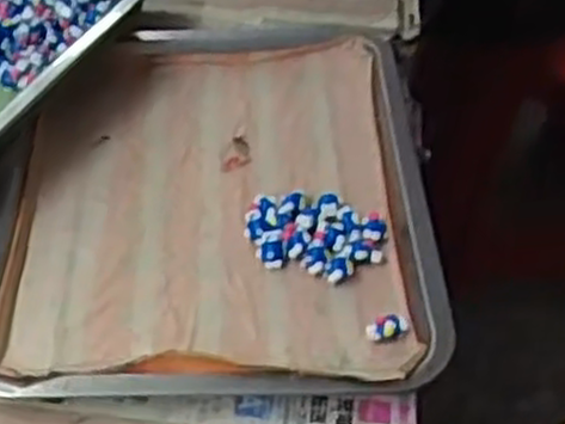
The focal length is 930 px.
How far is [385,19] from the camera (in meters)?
0.667

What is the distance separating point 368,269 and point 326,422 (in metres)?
0.099

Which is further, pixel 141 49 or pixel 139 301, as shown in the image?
pixel 141 49

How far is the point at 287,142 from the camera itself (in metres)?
0.614

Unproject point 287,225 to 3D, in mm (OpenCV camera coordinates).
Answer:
(3, 8, 552)

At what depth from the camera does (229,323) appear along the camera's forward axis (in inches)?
20.10

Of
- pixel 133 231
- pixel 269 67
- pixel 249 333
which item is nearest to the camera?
pixel 249 333

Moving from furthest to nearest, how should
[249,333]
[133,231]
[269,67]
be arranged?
[269,67] → [133,231] → [249,333]

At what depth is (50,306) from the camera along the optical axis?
0.533m

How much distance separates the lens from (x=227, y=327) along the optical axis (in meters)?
0.508

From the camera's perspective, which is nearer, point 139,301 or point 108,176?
point 139,301

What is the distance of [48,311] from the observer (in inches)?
20.84

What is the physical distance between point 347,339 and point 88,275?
0.155 m

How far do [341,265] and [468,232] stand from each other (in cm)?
80.0

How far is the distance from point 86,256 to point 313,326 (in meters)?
0.144

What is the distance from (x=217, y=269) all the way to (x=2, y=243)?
0.127 meters

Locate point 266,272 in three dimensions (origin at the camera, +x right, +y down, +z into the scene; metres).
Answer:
(-0.009, 0.035, 0.538)

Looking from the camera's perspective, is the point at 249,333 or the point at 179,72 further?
the point at 179,72

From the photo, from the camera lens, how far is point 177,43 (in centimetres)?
65.1

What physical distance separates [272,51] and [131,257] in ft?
0.630

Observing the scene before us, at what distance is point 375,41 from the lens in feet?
2.142

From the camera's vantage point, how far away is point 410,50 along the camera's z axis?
2.193 ft

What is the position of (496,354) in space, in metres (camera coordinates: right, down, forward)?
(0.267, 0.178, 1.183)
